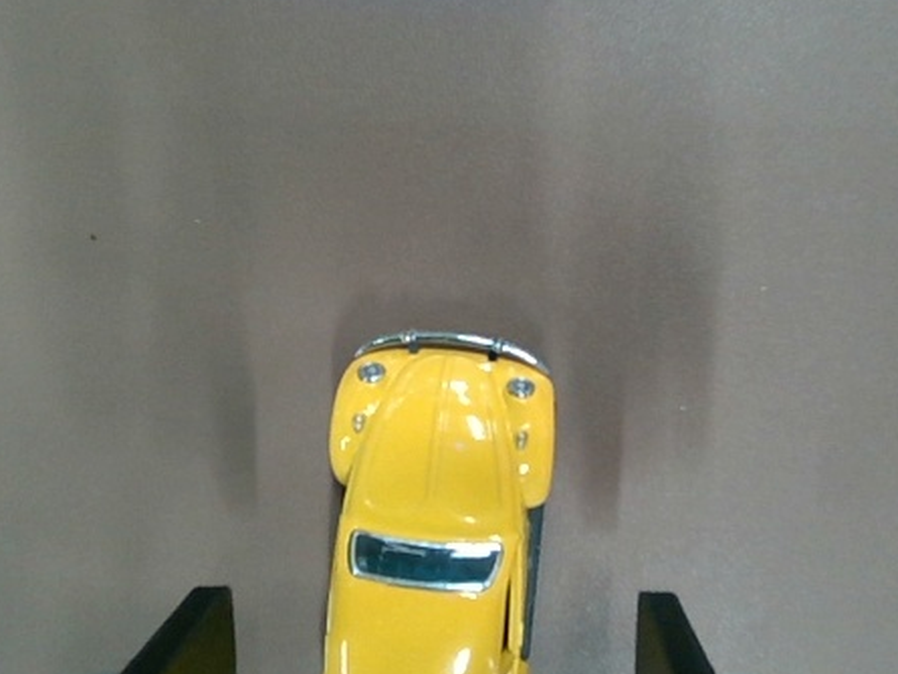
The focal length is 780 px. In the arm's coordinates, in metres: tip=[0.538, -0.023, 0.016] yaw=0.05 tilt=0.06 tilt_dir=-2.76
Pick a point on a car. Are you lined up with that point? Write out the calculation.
Car: pixel (430, 551)
Where the gripper would land: (441, 616)
Error right in the image ≈ 0.000 m
Error up in the image ≈ 0.020 m
Image right, in the arm's axes = (cos(yaw), sin(yaw)) = (cos(0.05), sin(0.05)) = (0.999, 0.050)
Image up, in the arm's axes = (-sin(yaw), cos(yaw)) = (-0.050, 0.999)
Move = error right × image right + error up × image up = 0.000 × (0.999, 0.050) + 0.020 × (-0.050, 0.999) = (-0.001, 0.020) m
Goal = tip + move = (0.538, -0.023) + (-0.001, 0.020) = (0.537, -0.003) m
Length of the move = √((-0.001)² + 0.020²) = 0.02002 m
Lined up (within 0.02 m)? 0.02002 ≥ 0.02, so no
